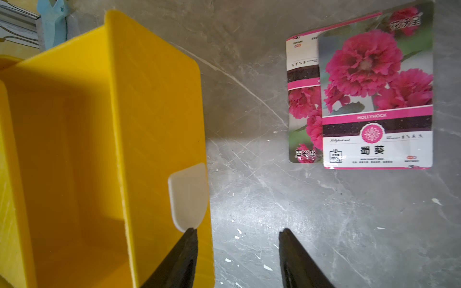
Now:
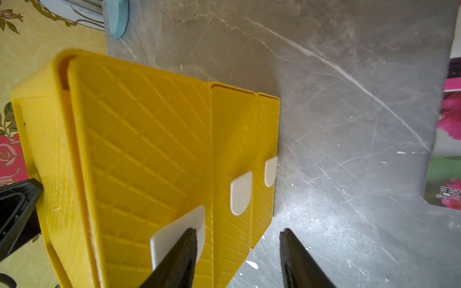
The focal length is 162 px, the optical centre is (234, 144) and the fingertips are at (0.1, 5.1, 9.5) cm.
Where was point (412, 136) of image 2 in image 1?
[278, 120]
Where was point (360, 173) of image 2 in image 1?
[256, 151]
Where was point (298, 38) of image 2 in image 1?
[208, 58]
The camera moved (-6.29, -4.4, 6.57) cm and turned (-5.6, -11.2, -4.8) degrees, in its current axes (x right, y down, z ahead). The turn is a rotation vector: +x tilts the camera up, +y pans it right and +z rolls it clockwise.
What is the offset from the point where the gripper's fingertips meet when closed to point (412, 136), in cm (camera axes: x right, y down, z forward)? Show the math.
Match in image 1: (278, 120)
Lens distortion: small
Without the rotation = (278, 120) rotated by (5.6, 11.2, 4.8) degrees = (318, 106)
Disparity in x = 318 - 412 = -94 px
Pixels from centre = 318 - 234 = 84 px
Depth = (focal length * move right - pixels from centre * move ahead) / disparity = (162 * (-6.29) - 84 * 6.57) / (-94) = (-1018.98 - 551.88) / (-94) = -1570.86 / (-94) = 16.7 cm
Right of the camera = (x - centre x) * depth / focal length = (412 - 234) * 16.7 / 162 = 18.3 cm
Down from the camera = (y - centre y) * depth / focal length = (136 - 144) * 16.7 / 162 = -0.8 cm
Offset = (right, down, depth) - fingertips = (18.3, -0.8, 16.7) - (0.1, 5.1, 9.5) = (18.2, -5.9, 7.2) cm
Is that point where the fingertips would close? no
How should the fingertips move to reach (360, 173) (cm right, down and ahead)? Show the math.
Match in image 1: (256, 151)
Lens distortion: small
Without the rotation = (256, 151) rotated by (5.6, 11.2, 4.8) degrees = (290, 138)
Disparity in x = 290 - 360 = -70 px
Pixels from centre = 290 - 234 = 56 px
Depth = (focal length * move right - pixels from centre * move ahead) / disparity = (162 * (-6.29) - 56 * 6.57) / (-70) = (-1018.98 - 367.92) / (-70) = -1386.9 / (-70) = 19.8 cm
Right of the camera ~ 15.4 cm
Down from the camera ~ 3.3 cm
Offset = (right, down, depth) - fingertips = (15.4, 3.3, 19.8) - (0.1, 5.1, 9.5) = (15.3, -1.8, 10.3) cm
Is that point where the fingertips would close? no
